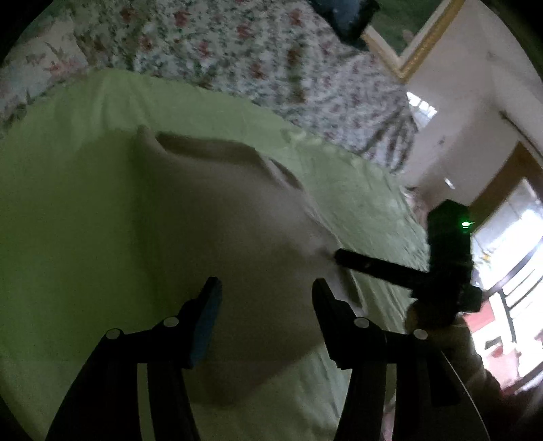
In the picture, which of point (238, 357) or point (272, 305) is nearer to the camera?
point (238, 357)

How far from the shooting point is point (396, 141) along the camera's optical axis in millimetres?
767

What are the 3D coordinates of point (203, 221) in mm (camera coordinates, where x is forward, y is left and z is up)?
(172, 54, 5)

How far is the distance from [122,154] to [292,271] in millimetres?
256

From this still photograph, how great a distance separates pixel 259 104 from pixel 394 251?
0.52 m

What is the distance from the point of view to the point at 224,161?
0.845 ft

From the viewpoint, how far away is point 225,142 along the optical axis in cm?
28.0

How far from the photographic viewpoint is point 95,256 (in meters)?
0.14

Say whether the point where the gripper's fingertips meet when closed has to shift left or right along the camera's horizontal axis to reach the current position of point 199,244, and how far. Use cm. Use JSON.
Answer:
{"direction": "left", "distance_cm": 5.4}

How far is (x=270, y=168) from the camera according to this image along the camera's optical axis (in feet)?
0.92

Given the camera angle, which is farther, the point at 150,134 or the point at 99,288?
the point at 150,134

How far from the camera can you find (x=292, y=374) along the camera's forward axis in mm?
174

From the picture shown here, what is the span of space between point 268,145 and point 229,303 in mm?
365

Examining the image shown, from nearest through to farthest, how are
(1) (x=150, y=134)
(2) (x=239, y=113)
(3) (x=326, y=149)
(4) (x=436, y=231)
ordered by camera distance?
1. (4) (x=436, y=231)
2. (1) (x=150, y=134)
3. (2) (x=239, y=113)
4. (3) (x=326, y=149)

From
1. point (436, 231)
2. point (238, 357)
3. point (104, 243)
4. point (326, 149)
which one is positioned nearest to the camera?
point (238, 357)

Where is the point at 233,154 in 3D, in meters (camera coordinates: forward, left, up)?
(0.274, 0.047, 0.099)

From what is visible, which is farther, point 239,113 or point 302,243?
point 239,113

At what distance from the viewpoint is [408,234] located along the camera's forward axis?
57.3cm

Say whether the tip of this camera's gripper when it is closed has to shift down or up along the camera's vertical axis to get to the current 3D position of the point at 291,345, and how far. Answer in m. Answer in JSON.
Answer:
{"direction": "down", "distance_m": 0.063}

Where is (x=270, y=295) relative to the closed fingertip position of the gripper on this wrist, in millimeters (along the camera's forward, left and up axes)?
(38, -3, -22)

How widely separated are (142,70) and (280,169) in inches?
16.64

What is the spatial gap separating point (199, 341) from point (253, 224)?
132mm

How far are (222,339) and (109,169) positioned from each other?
0.755 ft

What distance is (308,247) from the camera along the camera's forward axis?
22.5cm

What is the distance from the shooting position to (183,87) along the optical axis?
1.214 ft

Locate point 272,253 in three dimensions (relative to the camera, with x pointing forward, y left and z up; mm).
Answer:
(190, -4, -24)

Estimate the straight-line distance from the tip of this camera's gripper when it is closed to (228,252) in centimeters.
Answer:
5.1
